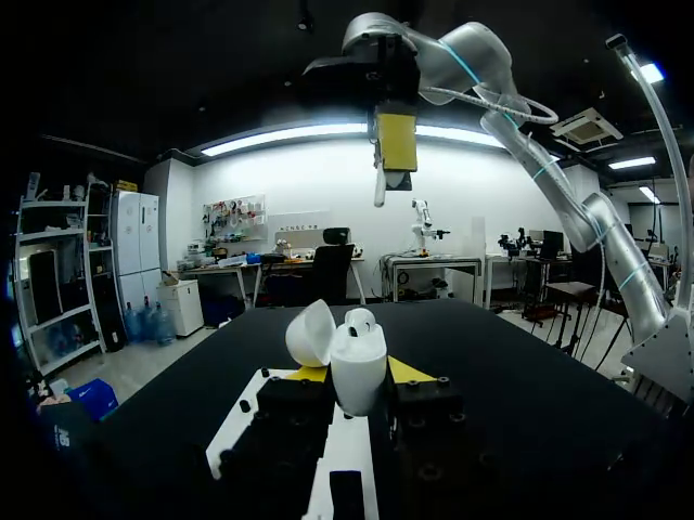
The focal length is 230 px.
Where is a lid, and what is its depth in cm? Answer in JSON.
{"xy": [310, 333], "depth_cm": 10.8}
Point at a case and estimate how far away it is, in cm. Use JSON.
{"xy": [355, 368], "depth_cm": 9.9}
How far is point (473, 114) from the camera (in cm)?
242.6
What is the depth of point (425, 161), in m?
2.978
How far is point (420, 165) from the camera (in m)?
2.981
